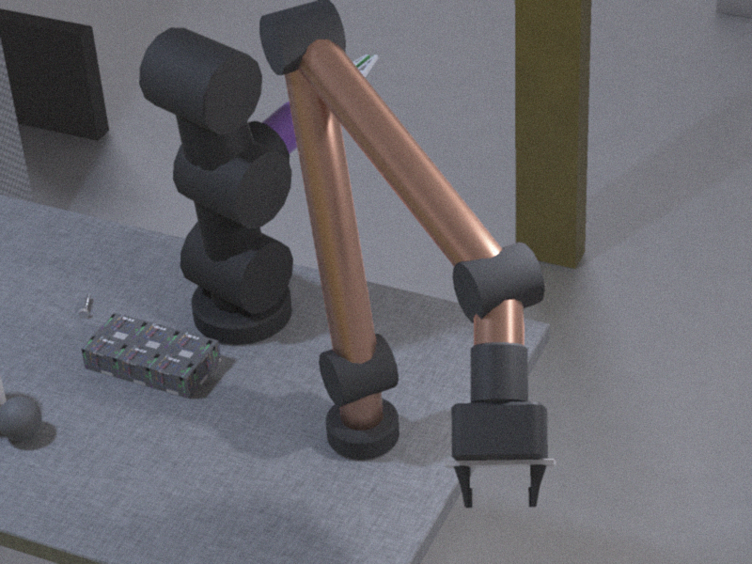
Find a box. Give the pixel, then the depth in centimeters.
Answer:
(151,354), 238.1 centimeters

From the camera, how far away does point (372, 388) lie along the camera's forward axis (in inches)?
86.52

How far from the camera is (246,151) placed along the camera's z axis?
227.2cm

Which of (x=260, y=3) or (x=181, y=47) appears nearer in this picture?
(x=181, y=47)

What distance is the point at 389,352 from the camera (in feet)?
7.209

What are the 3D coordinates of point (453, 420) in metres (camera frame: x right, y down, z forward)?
(0.083, 0.148, 1.911)

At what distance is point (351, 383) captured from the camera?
2.179 meters

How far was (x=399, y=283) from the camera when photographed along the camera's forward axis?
377.8 cm

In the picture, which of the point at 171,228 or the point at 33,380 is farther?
the point at 171,228

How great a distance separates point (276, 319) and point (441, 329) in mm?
225

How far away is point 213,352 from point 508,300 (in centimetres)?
59.5

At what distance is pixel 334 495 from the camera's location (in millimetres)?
2203

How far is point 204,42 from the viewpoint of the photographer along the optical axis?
2.218 metres

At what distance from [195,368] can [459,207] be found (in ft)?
1.819

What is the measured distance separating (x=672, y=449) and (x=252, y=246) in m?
1.242

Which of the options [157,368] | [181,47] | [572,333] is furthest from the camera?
[572,333]

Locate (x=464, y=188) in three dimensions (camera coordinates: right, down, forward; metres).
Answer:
(0.201, -0.211, 4.046)

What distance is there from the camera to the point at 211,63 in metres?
2.183
